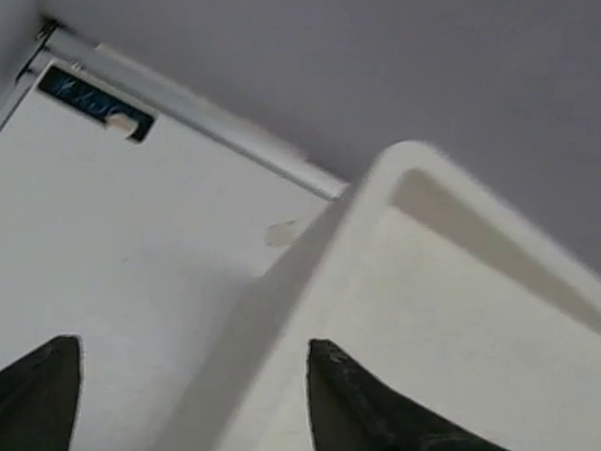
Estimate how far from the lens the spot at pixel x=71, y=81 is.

0.564 m

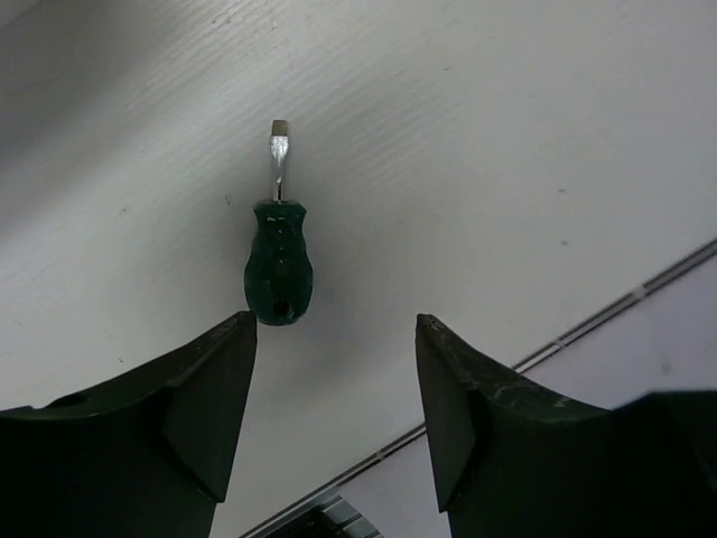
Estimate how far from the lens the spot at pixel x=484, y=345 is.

0.295 m

